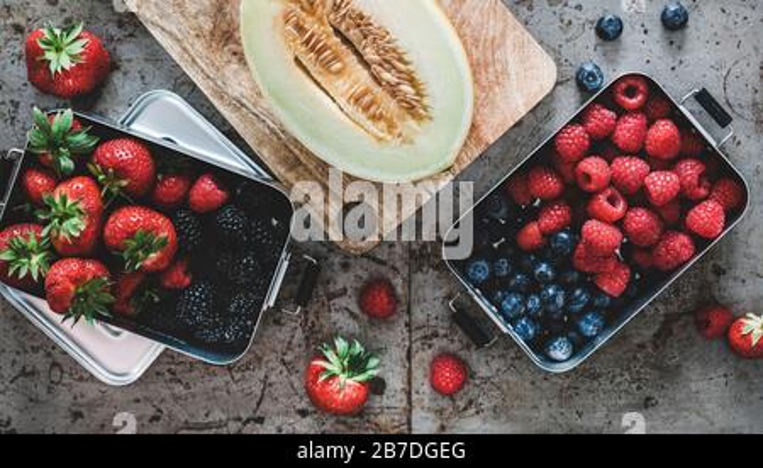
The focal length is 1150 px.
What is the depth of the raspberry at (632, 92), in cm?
66.1
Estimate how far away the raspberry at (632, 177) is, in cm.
65.4
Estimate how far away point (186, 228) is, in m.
0.648
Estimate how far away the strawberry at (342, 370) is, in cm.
69.2
